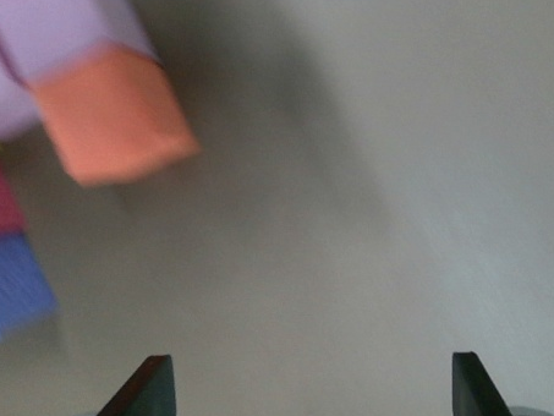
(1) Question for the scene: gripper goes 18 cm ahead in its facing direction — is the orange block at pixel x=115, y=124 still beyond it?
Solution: no
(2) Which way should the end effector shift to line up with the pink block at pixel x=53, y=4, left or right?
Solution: left
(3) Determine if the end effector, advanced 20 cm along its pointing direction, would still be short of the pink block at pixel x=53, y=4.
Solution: no
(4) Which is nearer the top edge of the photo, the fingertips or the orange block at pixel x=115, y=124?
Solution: the orange block at pixel x=115, y=124
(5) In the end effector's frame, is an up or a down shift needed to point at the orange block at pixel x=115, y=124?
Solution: up
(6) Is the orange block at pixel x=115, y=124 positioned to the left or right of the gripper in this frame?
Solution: left
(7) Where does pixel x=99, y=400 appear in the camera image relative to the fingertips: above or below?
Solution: below
